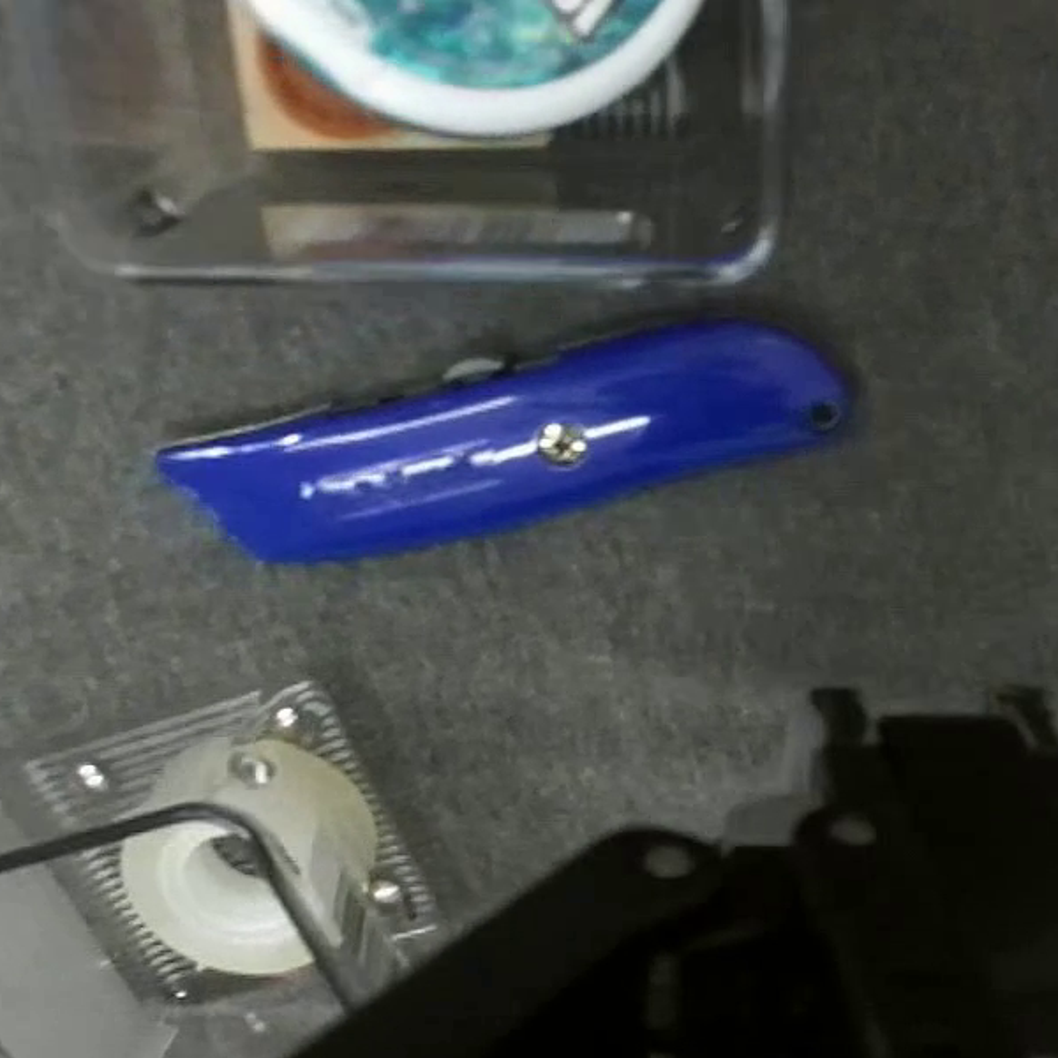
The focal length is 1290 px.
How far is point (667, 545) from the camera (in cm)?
28.6
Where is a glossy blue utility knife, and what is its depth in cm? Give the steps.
Pixel: (512, 439)
Edge pixels: (213, 518), (834, 366)
Size in the image = √((834 − 213)² + (518 − 366)²) = 639 px
True size ≈ 13.3 cm
Depth = focal length × true size / size in the image = 1290 × 13.3 / 639 = 26.8 cm
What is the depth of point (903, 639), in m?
0.297
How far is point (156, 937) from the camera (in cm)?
31.2
